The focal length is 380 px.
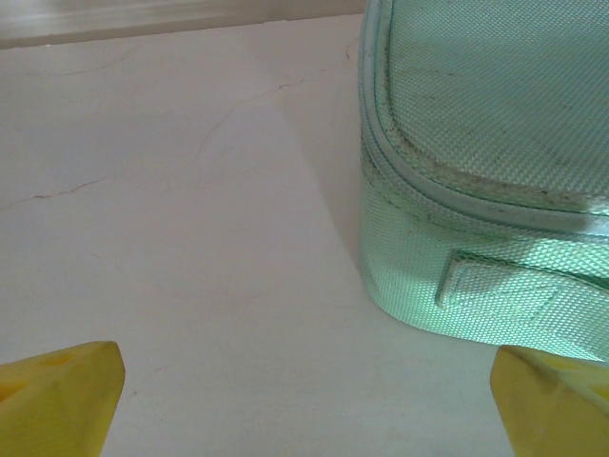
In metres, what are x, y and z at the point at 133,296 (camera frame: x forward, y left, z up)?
(0.191, 0.087, -0.035)

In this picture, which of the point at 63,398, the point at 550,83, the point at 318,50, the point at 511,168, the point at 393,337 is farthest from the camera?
the point at 318,50

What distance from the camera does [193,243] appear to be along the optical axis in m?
0.208

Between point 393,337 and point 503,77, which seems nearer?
point 503,77

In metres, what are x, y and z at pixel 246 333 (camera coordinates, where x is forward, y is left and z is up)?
(0.171, 0.025, -0.048)

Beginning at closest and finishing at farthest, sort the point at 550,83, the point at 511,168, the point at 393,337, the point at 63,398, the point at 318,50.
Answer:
the point at 63,398, the point at 511,168, the point at 550,83, the point at 393,337, the point at 318,50

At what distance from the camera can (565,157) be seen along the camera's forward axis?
0.314 ft

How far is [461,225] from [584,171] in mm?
31

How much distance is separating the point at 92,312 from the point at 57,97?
242 millimetres

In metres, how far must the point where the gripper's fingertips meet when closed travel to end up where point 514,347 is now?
0.049

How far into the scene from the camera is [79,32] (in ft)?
1.382

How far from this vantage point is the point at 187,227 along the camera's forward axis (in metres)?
0.216

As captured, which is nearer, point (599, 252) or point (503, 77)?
point (599, 252)

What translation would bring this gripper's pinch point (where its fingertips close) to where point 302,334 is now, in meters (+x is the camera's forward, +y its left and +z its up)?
(0.073, 0.002, -0.014)

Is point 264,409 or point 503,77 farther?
point 264,409

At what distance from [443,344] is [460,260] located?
0.059 m

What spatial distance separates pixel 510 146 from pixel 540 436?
7.0 cm

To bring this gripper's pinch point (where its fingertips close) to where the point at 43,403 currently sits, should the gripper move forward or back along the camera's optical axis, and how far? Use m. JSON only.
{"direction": "back", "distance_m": 0.026}

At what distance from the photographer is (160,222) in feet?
0.724

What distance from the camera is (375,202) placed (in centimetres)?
12.8

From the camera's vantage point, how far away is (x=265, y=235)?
0.205 m

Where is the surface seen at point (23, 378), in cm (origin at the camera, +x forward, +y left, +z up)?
(7.2, 5.4, -2.9)

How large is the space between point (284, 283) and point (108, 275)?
9.7cm

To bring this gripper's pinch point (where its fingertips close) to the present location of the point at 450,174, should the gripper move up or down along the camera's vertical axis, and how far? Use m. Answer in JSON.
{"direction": "up", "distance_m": 0.048}

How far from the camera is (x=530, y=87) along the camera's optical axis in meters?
0.116

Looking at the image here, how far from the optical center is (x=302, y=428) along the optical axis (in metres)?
0.144

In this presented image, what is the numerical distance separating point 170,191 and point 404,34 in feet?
0.532
